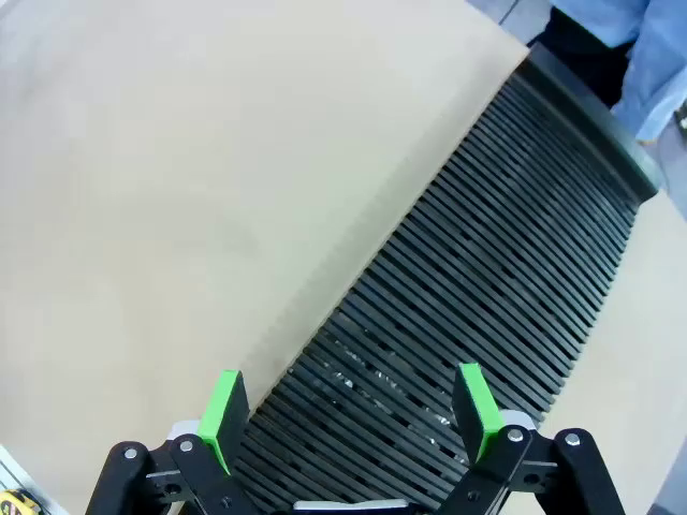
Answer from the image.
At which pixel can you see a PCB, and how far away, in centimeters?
I don't see a PCB.
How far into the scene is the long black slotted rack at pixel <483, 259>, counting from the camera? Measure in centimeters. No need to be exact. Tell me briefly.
It's roughly 25 cm from the lens.
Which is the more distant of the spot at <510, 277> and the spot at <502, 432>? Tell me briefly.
I think the spot at <510, 277>.
